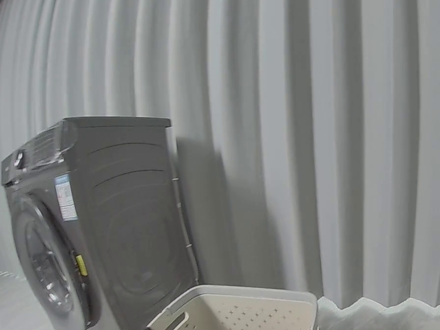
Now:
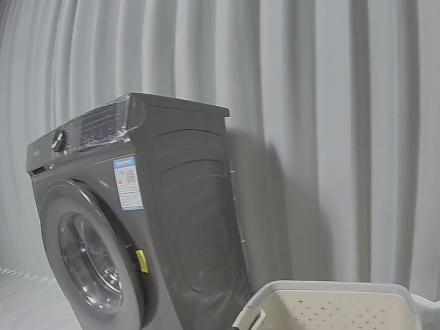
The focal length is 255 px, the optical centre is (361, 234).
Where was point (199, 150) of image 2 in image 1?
[136, 161]
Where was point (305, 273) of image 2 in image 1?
[256, 277]
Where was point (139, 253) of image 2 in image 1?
[79, 258]
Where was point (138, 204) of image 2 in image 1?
[74, 216]
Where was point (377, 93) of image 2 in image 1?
[317, 94]
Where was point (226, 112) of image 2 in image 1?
[167, 122]
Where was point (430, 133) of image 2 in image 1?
[374, 133]
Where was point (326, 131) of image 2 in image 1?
[268, 136]
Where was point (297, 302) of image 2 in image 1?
[221, 307]
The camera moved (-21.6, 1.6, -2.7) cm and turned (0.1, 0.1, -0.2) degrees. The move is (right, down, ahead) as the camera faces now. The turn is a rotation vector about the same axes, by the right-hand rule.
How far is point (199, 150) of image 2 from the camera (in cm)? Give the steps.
In image 1: (136, 161)
Lens distortion: too large to triangulate
Depth ≈ 59.8 cm
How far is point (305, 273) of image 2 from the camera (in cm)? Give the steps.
In image 1: (256, 277)
Lens distortion: too large to triangulate
Depth ≈ 106.4 cm
